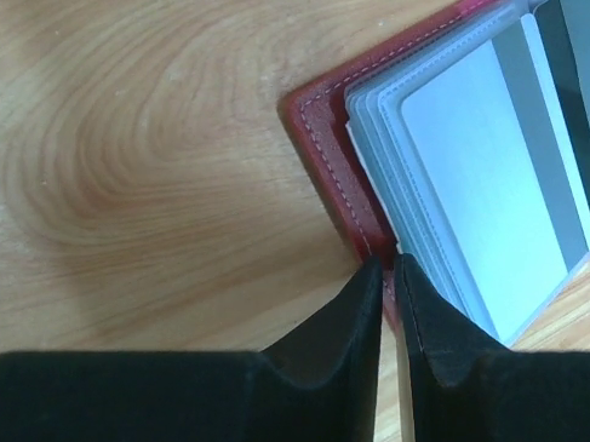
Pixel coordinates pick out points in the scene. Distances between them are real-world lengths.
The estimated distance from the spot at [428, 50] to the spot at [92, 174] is 3 inches.
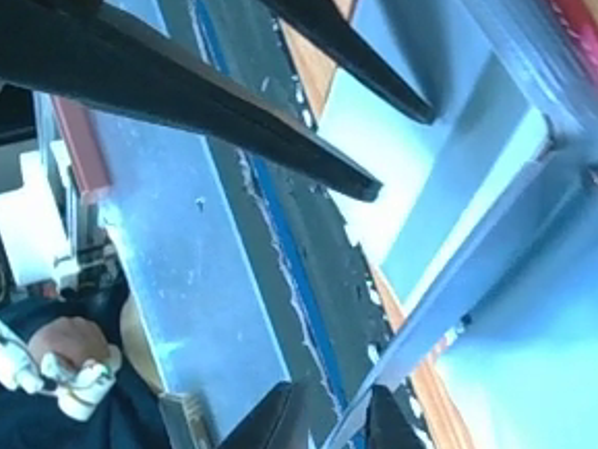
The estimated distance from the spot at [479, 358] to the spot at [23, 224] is 36 inches.
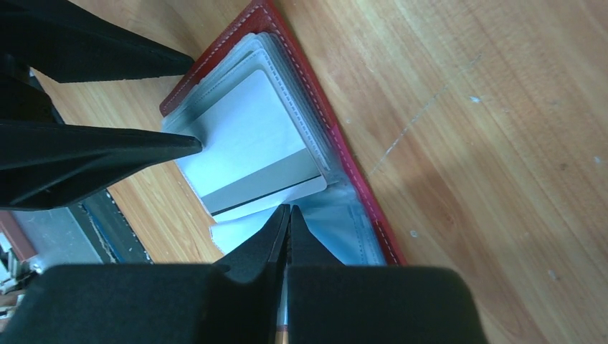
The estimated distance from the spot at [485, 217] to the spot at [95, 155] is 6 inches.
